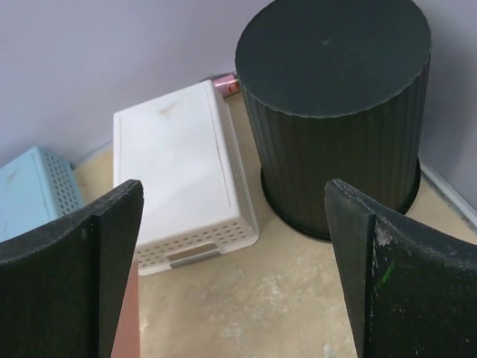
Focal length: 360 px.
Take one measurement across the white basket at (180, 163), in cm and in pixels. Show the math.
True size ≈ 28.3 cm
Edge pixels: (157, 97), (202, 257)
Size in pixels = √((202 - 157)² + (257 - 97)²) = 166 px
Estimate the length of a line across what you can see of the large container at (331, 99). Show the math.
True size ≈ 17.1 cm
Edge pixels: (251, 127), (426, 87)
Size in pixels = √((426 - 251)² + (127 - 87)²) = 180 px
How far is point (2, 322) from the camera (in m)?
0.063
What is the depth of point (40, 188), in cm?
59.9
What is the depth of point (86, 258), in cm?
9.5
